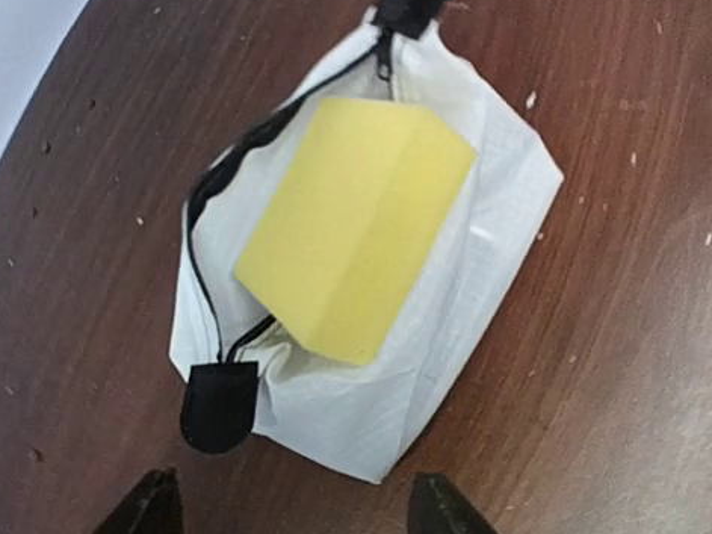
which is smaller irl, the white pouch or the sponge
the sponge

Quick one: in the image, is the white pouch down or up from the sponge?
down

